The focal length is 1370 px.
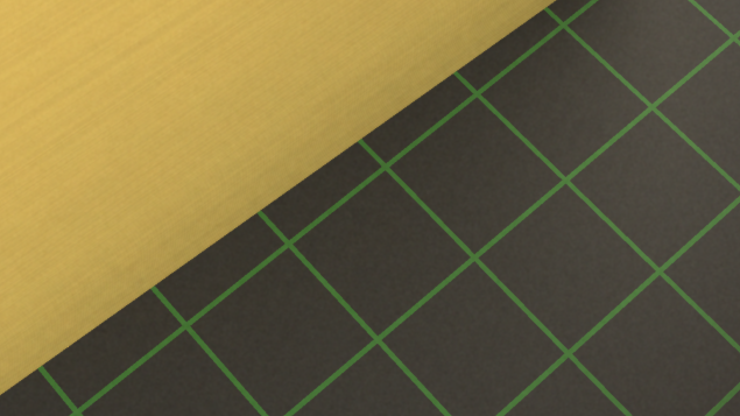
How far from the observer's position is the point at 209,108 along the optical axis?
451mm

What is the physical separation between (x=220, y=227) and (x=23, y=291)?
0.342ft

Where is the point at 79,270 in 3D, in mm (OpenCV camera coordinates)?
(-103, 22, 482)

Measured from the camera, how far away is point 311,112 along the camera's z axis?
20.35 inches

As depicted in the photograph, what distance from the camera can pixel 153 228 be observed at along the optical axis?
1.637 ft

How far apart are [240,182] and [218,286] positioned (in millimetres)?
50

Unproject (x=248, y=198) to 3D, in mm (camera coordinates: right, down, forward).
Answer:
(-48, -4, 543)

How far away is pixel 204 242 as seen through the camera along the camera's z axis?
0.548m

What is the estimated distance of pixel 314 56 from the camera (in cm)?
47.7

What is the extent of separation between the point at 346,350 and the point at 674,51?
0.202 m

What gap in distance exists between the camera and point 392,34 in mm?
511

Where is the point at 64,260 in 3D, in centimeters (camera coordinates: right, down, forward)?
(-10.5, 1.8, 46.6)

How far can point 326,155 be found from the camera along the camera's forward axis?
567 millimetres

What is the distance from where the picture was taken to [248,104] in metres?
0.470

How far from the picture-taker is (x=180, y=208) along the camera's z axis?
501 mm

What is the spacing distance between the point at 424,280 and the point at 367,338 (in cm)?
3.4
